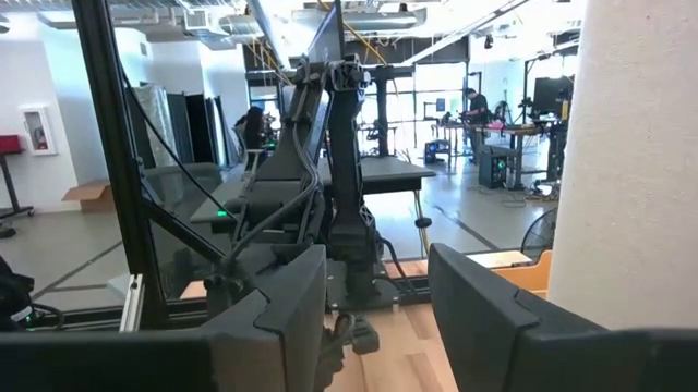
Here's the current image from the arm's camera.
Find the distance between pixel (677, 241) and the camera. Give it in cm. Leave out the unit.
14.6

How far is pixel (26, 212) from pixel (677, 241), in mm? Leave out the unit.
6146

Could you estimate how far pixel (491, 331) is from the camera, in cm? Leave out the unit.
7.0

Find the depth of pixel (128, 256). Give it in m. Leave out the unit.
0.560

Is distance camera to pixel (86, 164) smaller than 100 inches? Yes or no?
No

